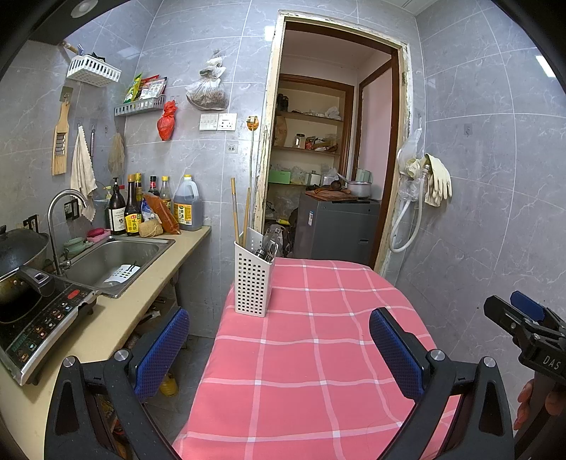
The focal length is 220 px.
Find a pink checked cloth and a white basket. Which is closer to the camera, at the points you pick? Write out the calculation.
Pink checked cloth: pixel (297, 382), depth: about 29.6 cm
White basket: pixel (252, 280), depth: about 43.7 cm
Comparison: 29.6 < 43.7
Closer to the camera: pink checked cloth
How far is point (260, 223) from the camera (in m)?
1.055
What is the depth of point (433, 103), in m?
0.744
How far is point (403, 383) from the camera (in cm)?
6.5
